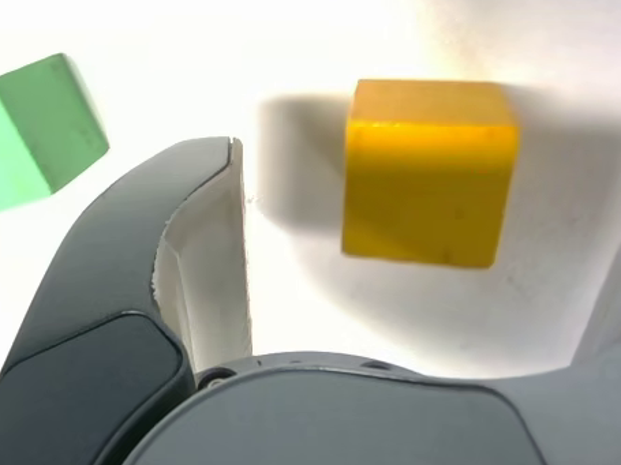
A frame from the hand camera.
1. Please work out how wide the yellow cube-shaped block seen at <430, 145> is. Answer in millimetres. Digits only.
40
2. What's the distance from my viewpoint to the yellow cube-shaped block seen at <430, 145> (millimetres)? Digits only.
131
